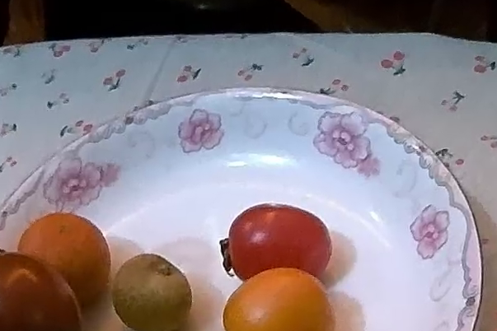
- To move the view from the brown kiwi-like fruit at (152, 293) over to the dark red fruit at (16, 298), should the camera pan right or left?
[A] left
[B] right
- [A]
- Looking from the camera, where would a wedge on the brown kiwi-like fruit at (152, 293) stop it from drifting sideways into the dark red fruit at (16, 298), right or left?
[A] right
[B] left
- [B]
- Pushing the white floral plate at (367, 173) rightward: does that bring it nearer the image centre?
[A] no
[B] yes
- [A]
